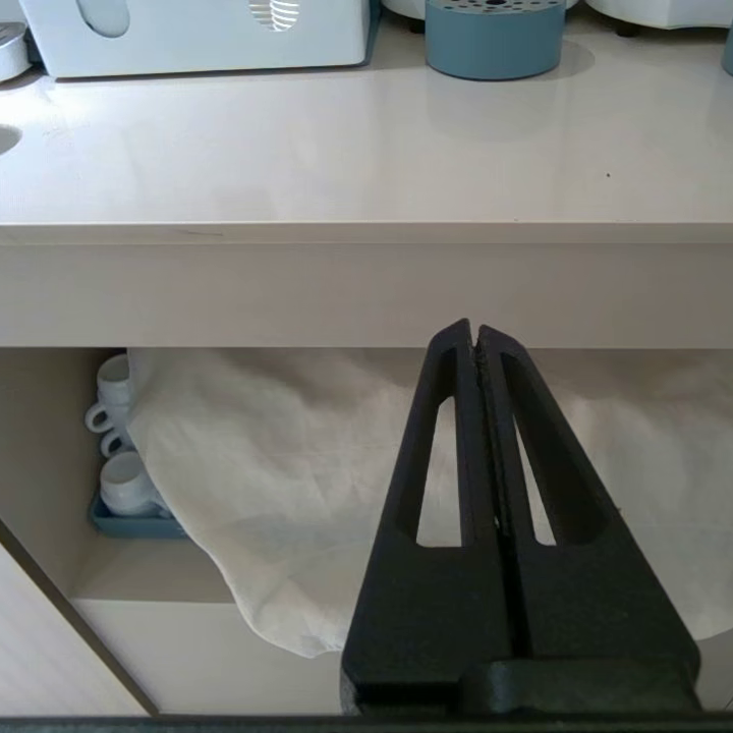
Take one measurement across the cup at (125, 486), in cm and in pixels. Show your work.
True size ≈ 7.6 cm
Opposite edges: (111, 458), (141, 516)
Size in pixels = sqrt((141 - 111)^2 + (516 - 458)^2) = 65 px
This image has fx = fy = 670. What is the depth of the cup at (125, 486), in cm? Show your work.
Depth = focal length * true size / size in pixels = 670 * 7.6 / 65 = 78.3 cm
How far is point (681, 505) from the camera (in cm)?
69.6
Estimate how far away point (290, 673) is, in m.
0.863
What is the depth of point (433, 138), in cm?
46.6
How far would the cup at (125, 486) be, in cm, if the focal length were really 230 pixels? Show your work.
Depth = focal length * true size / size in pixels = 230 * 7.6 / 65 = 26.9 cm
